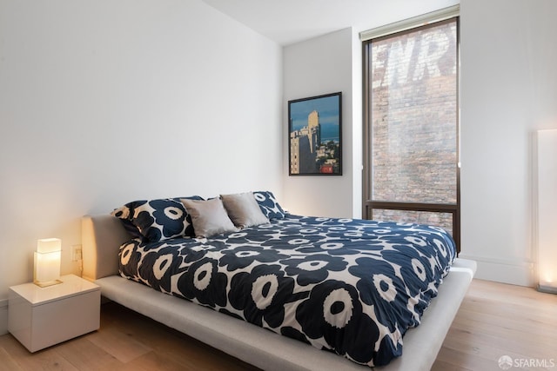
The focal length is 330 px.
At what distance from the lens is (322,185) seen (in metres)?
4.36

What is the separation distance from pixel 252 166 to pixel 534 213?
2.96m

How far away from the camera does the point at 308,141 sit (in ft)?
14.6

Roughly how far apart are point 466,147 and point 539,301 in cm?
154

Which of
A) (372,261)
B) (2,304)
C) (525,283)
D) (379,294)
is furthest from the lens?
(525,283)

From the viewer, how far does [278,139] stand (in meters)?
4.59

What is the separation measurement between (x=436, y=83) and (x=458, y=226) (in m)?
1.64

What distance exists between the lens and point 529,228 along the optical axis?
10.3 ft

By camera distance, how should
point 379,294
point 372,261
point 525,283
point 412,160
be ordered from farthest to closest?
1. point 412,160
2. point 525,283
3. point 372,261
4. point 379,294

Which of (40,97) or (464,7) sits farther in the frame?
(464,7)

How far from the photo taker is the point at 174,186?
3238 mm

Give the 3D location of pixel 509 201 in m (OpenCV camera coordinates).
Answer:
(2.24, 0.15, 3.23)

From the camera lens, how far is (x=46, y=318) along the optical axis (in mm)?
1946

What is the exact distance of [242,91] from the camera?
402cm

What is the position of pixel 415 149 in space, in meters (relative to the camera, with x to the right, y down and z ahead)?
(1.64, -0.43, 3.98)

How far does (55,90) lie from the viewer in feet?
7.91

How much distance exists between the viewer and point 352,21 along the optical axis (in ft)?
13.0

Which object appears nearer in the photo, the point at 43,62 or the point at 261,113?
the point at 43,62

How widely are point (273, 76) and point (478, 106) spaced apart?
2.48 m

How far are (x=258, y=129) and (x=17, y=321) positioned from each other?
304 cm

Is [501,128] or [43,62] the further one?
[501,128]

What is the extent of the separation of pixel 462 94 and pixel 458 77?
1.19 ft

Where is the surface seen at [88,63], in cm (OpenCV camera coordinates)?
(-148, -95, 260)
